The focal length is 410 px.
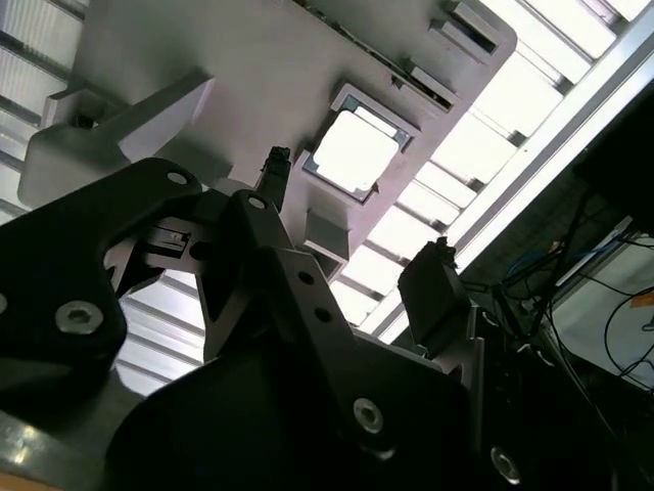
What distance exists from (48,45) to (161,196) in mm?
224

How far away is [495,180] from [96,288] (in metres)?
0.273

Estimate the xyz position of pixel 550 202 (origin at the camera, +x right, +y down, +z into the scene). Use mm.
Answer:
(682, -126, 1220)

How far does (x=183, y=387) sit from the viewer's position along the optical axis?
6.2cm

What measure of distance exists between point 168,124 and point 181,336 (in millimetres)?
229

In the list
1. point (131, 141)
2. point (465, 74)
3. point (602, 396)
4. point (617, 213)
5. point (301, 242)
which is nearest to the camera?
point (131, 141)

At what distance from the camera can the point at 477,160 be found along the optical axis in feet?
0.906

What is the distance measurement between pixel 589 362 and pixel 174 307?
5.238 feet

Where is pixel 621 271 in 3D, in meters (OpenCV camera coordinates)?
(0.856, 0.081, 1.158)

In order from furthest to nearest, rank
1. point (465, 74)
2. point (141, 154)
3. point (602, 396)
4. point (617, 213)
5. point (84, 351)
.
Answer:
point (602, 396) → point (617, 213) → point (465, 74) → point (141, 154) → point (84, 351)

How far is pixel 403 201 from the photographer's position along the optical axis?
0.966 ft

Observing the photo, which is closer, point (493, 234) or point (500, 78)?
point (500, 78)

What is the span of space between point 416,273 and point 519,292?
1342mm

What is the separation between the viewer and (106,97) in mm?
252

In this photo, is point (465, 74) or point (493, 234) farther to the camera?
point (493, 234)

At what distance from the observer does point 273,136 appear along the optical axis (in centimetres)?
26.3

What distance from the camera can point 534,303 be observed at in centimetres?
135.3

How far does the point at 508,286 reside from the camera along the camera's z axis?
125.2 cm

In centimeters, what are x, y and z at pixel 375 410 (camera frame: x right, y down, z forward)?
(0.8, 2.7, 6.5)

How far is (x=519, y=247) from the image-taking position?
1309 millimetres

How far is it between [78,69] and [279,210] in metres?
0.206

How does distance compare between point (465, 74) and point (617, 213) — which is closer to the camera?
point (465, 74)

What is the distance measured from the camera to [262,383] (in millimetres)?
69
